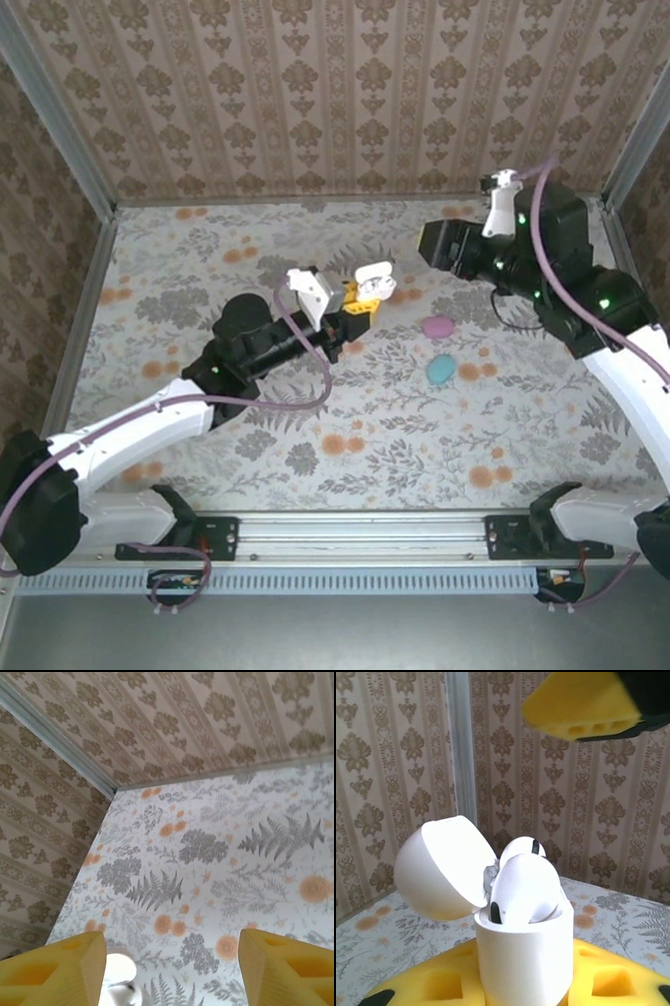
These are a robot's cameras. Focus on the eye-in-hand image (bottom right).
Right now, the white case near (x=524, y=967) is 37mm from the gripper tips.
